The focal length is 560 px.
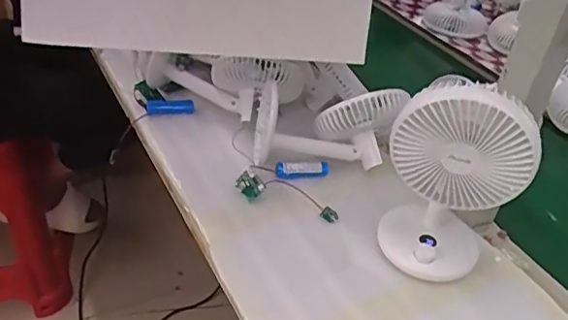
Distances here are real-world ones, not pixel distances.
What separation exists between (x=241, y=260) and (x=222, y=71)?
0.26m

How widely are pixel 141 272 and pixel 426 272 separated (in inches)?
43.11

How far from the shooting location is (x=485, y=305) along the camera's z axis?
568mm

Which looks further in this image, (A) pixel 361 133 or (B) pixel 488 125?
(A) pixel 361 133

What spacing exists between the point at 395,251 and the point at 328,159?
16.8 cm

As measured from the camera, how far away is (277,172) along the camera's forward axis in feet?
2.31

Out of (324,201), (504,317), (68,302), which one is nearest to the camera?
(504,317)

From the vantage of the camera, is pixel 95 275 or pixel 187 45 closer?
pixel 187 45

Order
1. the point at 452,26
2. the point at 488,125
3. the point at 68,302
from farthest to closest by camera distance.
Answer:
the point at 68,302, the point at 452,26, the point at 488,125

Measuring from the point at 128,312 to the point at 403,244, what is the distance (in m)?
1.08

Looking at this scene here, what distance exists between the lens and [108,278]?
1519mm

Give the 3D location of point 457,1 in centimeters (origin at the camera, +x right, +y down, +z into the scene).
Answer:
(35.4, -32.3, 113.3)

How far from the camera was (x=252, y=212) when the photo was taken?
2.200 ft

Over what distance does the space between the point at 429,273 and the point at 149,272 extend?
42.72 inches

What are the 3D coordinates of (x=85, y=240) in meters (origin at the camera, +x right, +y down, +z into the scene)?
(-0.560, 0.229, 1.570)

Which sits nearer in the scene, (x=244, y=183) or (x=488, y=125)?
(x=488, y=125)

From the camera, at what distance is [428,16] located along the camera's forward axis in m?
1.14

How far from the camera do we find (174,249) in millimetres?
1518

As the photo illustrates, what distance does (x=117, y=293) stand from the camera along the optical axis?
150.6 cm

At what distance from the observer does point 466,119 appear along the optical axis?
0.48 meters

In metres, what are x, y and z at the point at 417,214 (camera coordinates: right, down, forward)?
(0.153, 0.063, 0.638)

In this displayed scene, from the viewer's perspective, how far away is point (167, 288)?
151.6 centimetres
